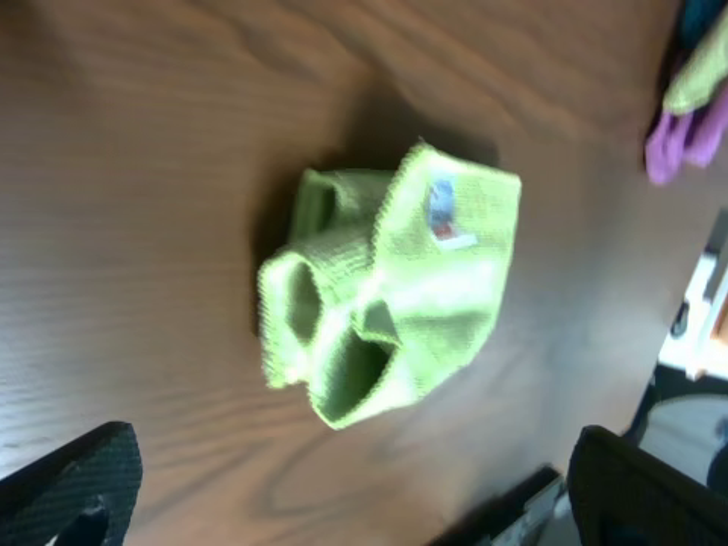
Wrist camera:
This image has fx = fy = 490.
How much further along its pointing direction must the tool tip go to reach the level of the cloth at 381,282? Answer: around 10.5 centimetres
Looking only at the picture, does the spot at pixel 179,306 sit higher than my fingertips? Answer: yes
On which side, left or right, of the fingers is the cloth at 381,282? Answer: right
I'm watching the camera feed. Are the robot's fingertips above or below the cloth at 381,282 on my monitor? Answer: below
